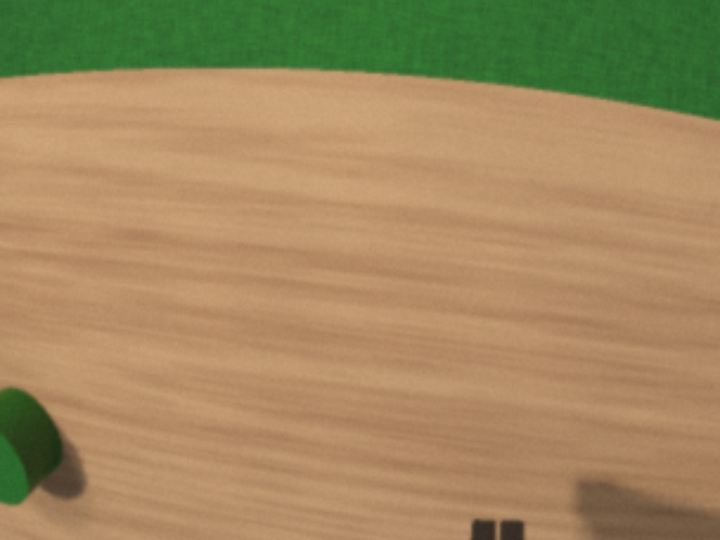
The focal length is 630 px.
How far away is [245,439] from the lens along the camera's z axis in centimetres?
25.0

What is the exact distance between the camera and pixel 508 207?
19.7cm

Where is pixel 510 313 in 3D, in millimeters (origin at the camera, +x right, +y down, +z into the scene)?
(50, 14, 207)

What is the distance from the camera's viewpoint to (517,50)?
0.912 metres

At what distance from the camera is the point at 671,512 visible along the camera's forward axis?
21.3 cm

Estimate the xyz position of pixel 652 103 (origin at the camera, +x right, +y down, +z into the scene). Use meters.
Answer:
(0.437, -0.268, 0.878)

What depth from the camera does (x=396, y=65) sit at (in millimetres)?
966

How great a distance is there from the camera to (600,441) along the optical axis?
212mm

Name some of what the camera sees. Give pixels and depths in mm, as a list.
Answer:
- cylinder [8, 446]: 250 mm

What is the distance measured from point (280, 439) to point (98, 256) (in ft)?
0.340

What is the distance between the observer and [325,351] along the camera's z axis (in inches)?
8.99

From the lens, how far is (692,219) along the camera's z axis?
0.182m
